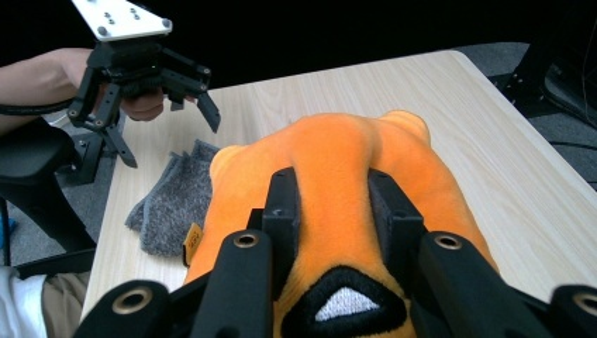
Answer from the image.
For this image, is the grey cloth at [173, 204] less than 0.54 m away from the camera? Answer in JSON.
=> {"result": true}
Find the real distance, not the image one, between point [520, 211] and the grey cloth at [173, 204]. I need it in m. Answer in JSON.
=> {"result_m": 0.40}
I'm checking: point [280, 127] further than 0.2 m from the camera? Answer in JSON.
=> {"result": true}
